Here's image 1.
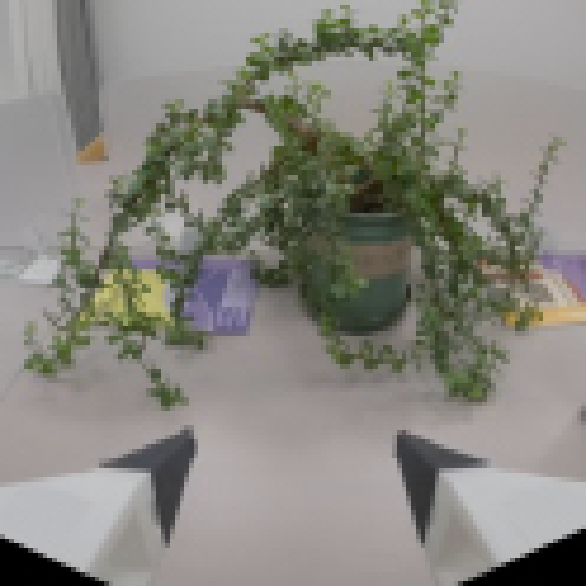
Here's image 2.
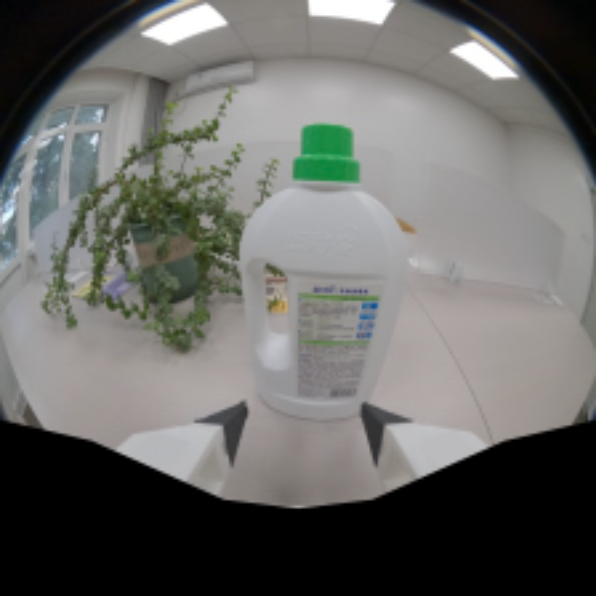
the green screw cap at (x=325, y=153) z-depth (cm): 11.8
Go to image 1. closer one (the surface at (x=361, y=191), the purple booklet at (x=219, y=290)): surface at (x=361, y=191)
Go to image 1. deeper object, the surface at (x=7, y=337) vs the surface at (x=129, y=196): surface at (x=7, y=337)
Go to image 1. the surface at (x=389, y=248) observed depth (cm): 44.5
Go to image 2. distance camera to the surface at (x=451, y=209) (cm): 48.3
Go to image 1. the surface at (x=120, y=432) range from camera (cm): 40.2
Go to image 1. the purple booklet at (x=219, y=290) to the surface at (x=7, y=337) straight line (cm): 34.6
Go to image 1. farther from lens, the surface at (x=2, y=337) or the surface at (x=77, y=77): surface at (x=77, y=77)
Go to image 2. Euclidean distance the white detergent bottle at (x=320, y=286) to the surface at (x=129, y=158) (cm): 53.7
